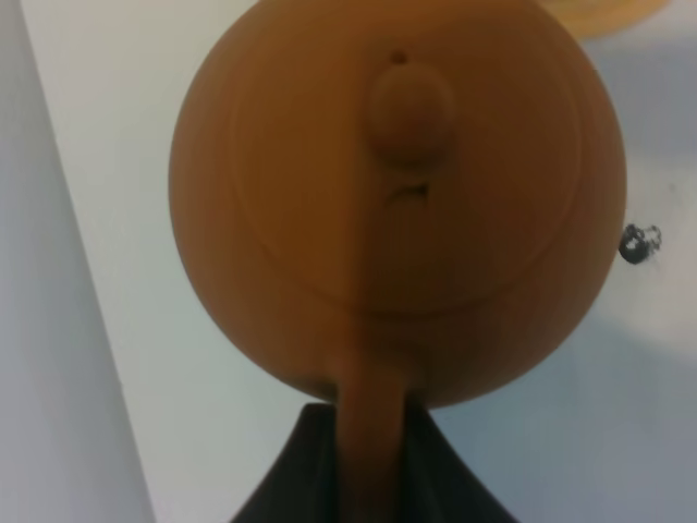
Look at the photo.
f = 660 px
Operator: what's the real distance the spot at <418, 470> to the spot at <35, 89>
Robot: Around 32.3 centimeters.
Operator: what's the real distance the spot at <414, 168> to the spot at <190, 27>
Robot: Around 19.2 centimeters.
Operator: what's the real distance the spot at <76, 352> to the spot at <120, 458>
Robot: Around 6.0 centimeters.
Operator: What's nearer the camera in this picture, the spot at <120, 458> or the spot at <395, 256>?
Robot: The spot at <395, 256>.
